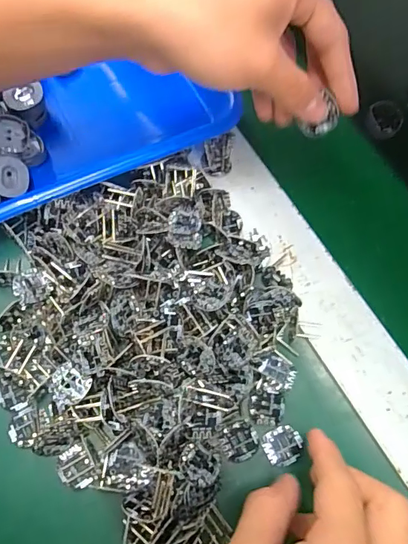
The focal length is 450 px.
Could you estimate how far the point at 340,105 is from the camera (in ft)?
0.92

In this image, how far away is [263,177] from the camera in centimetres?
34.6

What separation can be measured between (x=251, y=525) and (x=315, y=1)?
0.26 m

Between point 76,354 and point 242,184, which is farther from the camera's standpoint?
point 242,184

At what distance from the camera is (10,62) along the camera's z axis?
0.802ft

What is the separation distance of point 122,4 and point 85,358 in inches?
7.42

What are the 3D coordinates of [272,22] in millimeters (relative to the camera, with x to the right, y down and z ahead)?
(35, -129, 237)

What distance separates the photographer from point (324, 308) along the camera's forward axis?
31.2 centimetres

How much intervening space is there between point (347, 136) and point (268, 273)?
0.16 metres

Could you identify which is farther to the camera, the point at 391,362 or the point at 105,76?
the point at 105,76

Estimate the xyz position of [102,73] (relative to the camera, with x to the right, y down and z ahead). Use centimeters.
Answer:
(-8.3, -16.3, 37.2)

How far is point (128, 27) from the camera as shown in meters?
0.23

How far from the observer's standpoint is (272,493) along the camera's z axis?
22.5 centimetres

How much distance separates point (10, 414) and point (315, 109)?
265 millimetres

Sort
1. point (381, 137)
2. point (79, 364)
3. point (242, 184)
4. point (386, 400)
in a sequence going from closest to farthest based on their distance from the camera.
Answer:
point (79, 364), point (386, 400), point (242, 184), point (381, 137)

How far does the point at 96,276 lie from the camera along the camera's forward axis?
28.0 centimetres

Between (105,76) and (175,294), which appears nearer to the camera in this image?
(175,294)

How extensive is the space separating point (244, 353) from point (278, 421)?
2.10 inches

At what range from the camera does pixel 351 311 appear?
1.027 feet

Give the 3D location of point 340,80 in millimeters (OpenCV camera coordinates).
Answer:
(80, -112, 270)

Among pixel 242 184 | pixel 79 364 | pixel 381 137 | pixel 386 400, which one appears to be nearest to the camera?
pixel 79 364

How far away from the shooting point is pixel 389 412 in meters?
0.29

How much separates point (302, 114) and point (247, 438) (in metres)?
0.20
